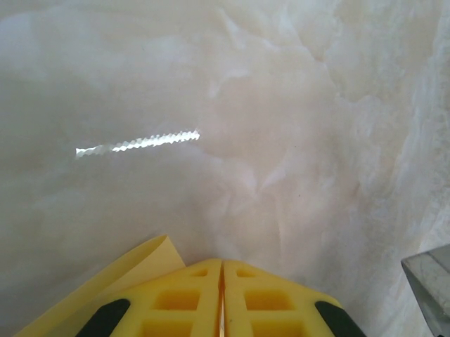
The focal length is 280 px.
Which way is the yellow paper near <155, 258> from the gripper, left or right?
Left
